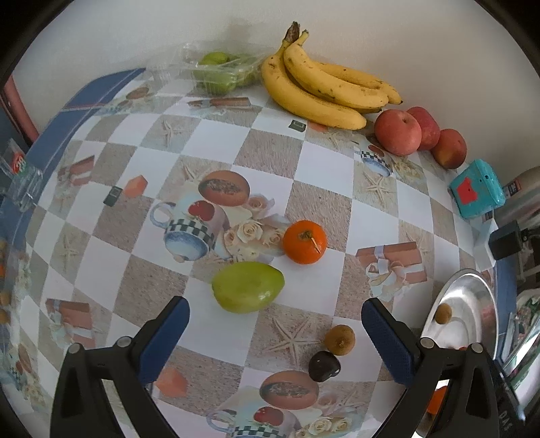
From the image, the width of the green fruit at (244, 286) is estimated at 37 mm.
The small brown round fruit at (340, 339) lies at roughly 146 mm from the camera.
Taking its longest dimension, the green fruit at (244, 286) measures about 53 mm.
